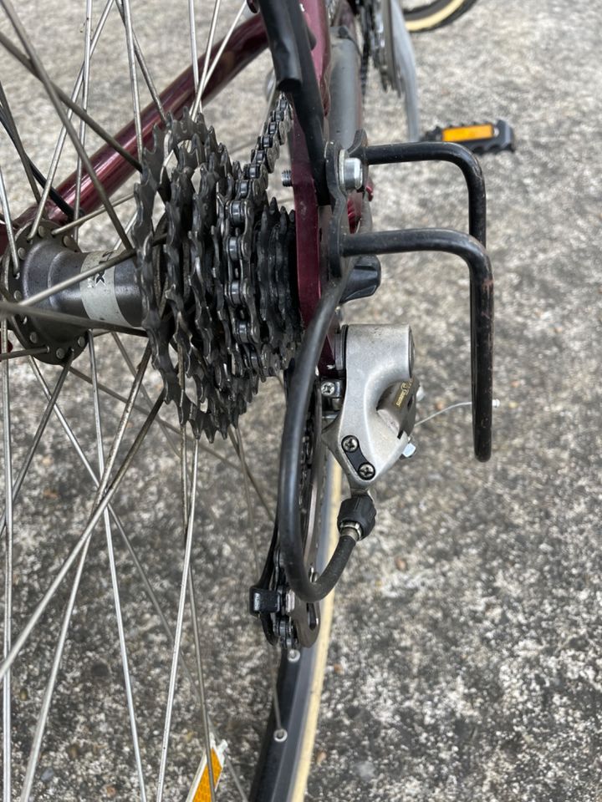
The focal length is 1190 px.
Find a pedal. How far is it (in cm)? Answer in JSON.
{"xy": [477, 136], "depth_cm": 123.0}
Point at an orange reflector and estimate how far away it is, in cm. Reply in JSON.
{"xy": [468, 133], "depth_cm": 123.6}
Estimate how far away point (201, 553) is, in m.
0.942
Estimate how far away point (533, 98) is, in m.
1.331
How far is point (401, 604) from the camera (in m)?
0.899
